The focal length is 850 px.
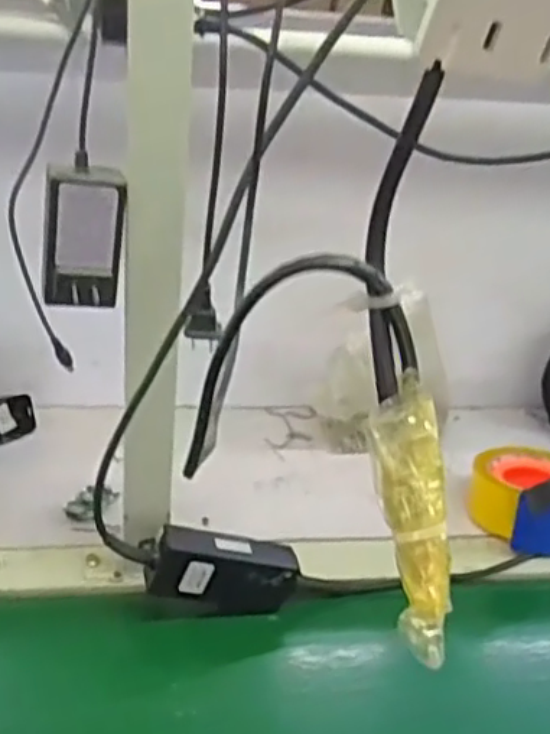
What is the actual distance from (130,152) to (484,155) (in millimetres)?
276

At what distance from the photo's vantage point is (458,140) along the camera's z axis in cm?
65.7

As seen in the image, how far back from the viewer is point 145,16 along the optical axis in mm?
495

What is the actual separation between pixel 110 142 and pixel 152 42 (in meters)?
0.06

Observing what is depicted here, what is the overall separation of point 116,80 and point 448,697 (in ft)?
2.31

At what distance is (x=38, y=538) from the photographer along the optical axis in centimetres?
71.1

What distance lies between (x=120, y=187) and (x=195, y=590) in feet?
1.00

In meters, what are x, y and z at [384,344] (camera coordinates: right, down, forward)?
(0.028, -0.006, 0.222)

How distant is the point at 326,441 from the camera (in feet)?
2.98

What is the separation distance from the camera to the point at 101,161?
21.04 inches

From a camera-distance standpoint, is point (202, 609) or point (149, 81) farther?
point (202, 609)

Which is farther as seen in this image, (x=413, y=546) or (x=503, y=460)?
(x=503, y=460)

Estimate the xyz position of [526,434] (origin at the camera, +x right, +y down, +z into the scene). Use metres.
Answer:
(0.282, 0.076, 0.959)

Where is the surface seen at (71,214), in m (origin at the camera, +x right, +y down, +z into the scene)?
(-0.126, -0.094, 0.530)

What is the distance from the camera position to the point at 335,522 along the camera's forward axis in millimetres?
799

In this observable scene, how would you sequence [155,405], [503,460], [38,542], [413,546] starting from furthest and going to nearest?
[503,460] > [38,542] > [155,405] > [413,546]

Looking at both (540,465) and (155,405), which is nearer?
(155,405)

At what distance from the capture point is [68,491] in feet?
2.48

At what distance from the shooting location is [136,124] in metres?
0.53

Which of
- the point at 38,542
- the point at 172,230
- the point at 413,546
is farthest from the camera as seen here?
the point at 38,542

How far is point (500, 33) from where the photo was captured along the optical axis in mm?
173

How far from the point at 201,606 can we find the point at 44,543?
0.15 meters

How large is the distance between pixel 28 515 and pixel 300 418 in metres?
0.33
